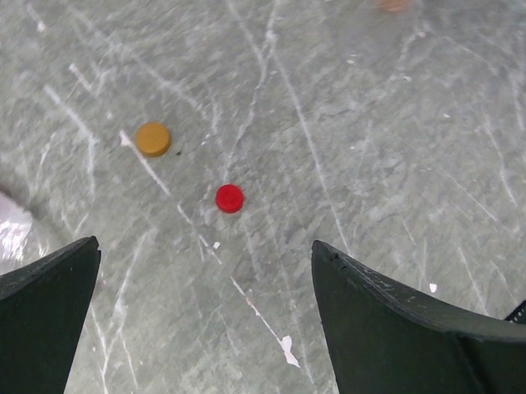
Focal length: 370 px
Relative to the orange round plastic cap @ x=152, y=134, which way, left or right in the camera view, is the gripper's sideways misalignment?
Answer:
right
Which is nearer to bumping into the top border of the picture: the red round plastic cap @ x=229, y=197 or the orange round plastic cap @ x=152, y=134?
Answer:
the orange round plastic cap
